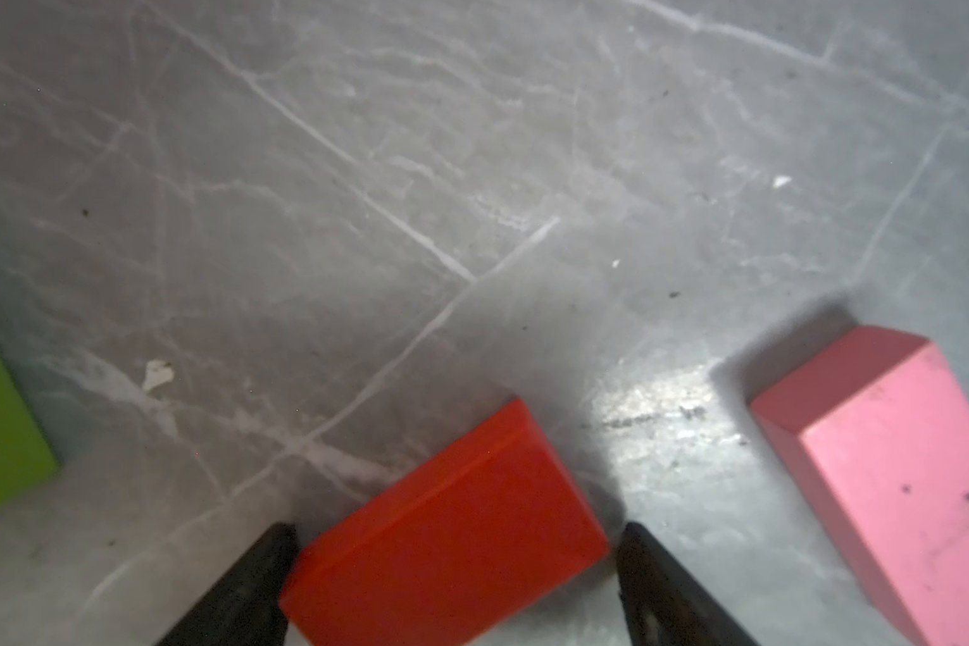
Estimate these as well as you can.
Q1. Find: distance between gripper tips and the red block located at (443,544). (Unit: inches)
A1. 0.6in.

